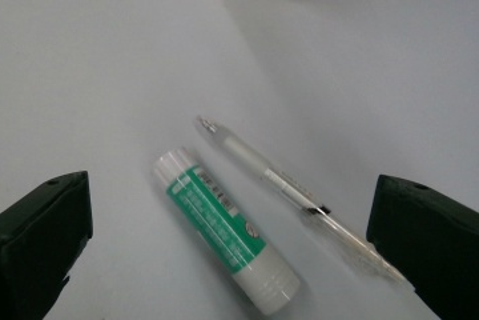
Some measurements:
If the image were spun half a turn in its own plane, would the green glue stick located at (x=261, y=271) lie to the left or right of the pen located at (x=365, y=256)? right
With the photo rotated by one half turn, is the pen located at (x=365, y=256) to the right or left of the green glue stick located at (x=261, y=271)? left
